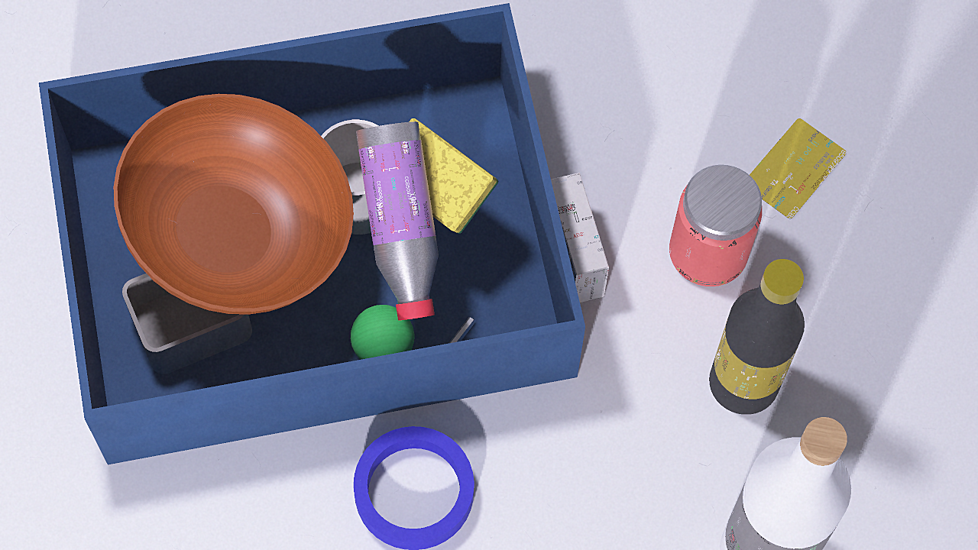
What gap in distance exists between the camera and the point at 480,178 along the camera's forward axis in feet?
5.64

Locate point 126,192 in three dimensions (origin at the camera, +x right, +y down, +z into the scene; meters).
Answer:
(-0.293, -0.067, 1.703)

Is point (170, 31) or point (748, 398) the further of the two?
point (170, 31)

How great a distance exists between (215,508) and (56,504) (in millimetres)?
131

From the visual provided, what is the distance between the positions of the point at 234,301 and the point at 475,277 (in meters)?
0.23

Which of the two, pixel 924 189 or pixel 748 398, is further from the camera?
pixel 924 189

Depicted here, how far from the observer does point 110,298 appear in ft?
5.93

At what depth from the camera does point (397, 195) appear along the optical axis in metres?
1.68

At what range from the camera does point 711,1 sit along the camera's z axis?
6.335 ft

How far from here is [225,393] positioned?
5.426 feet

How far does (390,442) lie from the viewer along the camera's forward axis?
173.9 cm

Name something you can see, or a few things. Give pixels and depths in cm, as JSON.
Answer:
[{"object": "bottle", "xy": [759, 341], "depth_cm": 163.9}, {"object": "box", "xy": [581, 237], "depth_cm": 176.5}]

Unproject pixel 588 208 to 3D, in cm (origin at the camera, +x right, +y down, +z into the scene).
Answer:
(8.4, -5.6, 177.5)

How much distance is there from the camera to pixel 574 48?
1.91 m

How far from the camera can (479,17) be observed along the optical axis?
1789mm

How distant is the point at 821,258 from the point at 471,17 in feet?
1.21

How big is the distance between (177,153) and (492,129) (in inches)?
11.48
